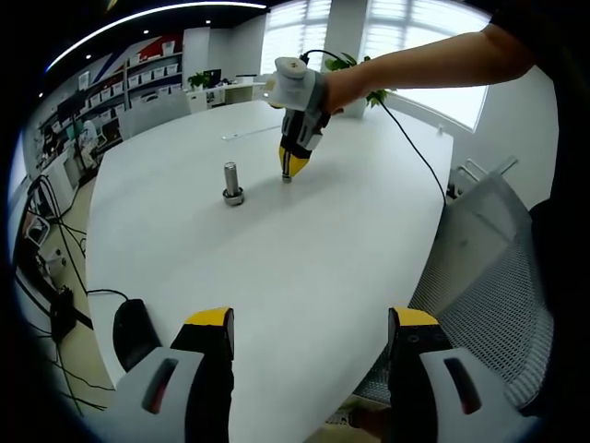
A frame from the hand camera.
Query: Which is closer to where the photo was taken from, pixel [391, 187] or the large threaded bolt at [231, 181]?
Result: the large threaded bolt at [231, 181]
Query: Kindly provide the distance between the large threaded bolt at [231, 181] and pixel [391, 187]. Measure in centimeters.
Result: 31.9 cm
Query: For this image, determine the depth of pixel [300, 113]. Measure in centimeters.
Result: 28.1 cm
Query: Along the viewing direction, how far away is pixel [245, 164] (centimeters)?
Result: 39.4 cm
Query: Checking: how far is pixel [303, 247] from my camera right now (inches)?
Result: 9.8 in
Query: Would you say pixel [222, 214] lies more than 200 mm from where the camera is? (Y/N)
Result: Y
